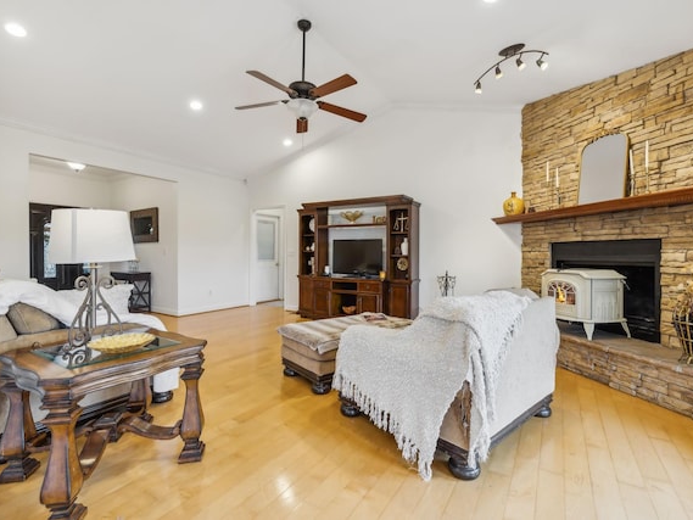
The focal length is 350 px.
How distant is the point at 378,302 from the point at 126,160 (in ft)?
14.2

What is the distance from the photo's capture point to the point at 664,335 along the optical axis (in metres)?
2.92

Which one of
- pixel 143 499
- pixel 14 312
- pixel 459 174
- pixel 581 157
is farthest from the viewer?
pixel 459 174

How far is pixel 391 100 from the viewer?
522cm

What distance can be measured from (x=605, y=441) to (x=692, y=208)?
6.60ft

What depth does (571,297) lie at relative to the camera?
10.7 feet

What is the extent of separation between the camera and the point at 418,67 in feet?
12.9

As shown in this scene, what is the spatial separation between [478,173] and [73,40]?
15.1ft

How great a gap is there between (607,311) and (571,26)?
2.42 m

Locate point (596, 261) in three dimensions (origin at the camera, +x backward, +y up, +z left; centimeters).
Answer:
(-349, -1, -254)

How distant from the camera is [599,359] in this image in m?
3.00

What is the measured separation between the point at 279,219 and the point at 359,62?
4.51 metres

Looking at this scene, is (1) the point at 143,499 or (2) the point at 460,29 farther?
(2) the point at 460,29

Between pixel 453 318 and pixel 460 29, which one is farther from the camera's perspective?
pixel 460 29

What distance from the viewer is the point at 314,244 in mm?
5899

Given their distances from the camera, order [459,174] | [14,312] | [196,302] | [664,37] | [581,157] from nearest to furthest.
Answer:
[14,312], [664,37], [581,157], [459,174], [196,302]

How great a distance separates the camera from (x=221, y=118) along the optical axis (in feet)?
16.0

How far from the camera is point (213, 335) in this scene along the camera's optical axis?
186 inches

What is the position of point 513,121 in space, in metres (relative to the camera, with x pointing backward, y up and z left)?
(-4.45, 1.78, -2.15)

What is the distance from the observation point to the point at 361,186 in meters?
5.86

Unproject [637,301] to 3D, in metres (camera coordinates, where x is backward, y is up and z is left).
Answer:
(-3.27, -0.39, -2.77)

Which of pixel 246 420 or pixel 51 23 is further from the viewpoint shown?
pixel 51 23

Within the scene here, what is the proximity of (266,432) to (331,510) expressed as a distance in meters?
0.81
